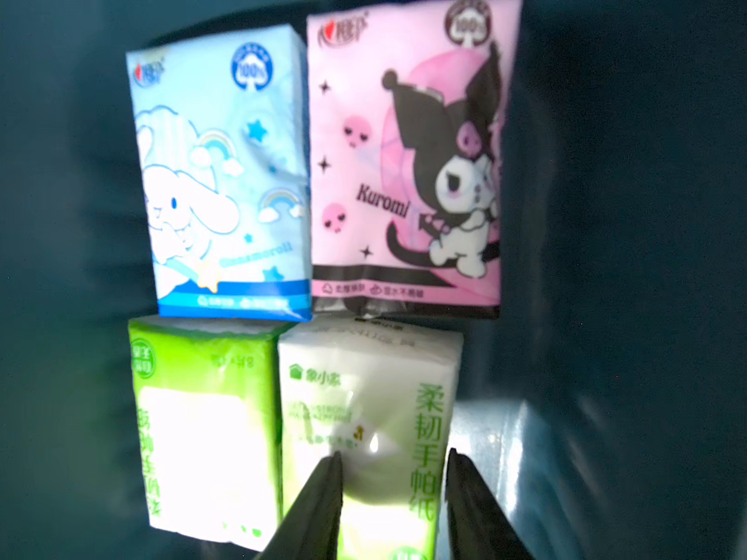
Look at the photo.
Q: For someone opposite the camera, to bring the pale green pocket tissue pack located at 203,364 closer to the pink pack located at 409,68, should I say move it to your right or left?
A: Left.
Q: Does the right half of the photo contain less or more of the pale green pocket tissue pack located at 203,364 than the left half?
A: Less.
Q: If pixels are streamed from the bottom row upward, does the blue pack located at 219,94 arrive after the pale green pocket tissue pack located at 203,364?
A: Yes.
Q: If the photo were rotated 90 degrees clockwise, which would be further right: the pale green pocket tissue pack located at 203,364 or the pink pack located at 409,68?
A: The pink pack.
